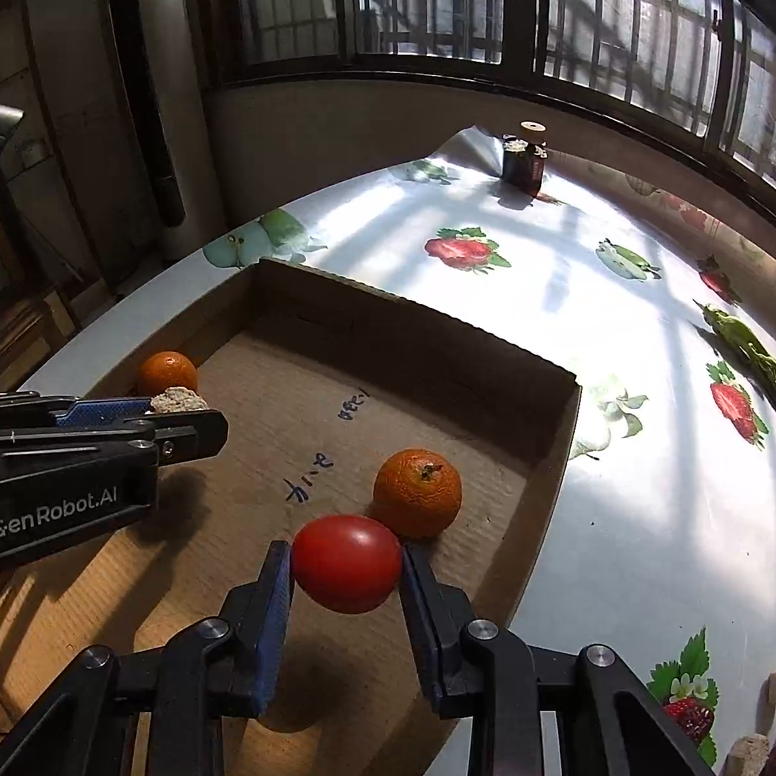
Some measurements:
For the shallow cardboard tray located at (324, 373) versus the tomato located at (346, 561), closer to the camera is the tomato.
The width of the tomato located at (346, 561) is three centimetres.
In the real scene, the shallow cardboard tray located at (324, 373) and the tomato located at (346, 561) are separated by thirteen centimetres, point to point.
